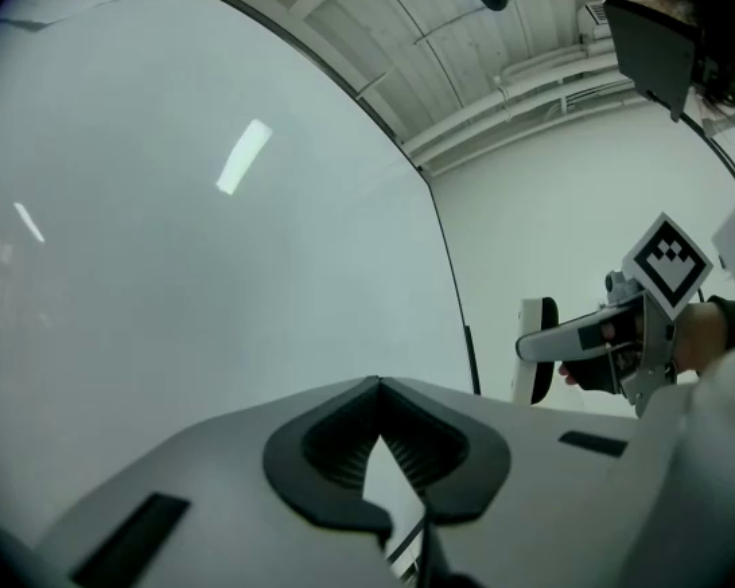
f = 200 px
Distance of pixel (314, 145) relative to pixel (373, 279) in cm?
Looks like 21.5 cm.
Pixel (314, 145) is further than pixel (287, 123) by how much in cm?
I'd say 3.5 cm.
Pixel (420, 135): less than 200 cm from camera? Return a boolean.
true
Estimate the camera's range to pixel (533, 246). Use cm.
I'd say 113.8 cm.
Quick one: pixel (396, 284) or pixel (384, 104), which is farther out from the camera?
pixel (384, 104)
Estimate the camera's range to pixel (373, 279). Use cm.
Close to 28.4 cm.
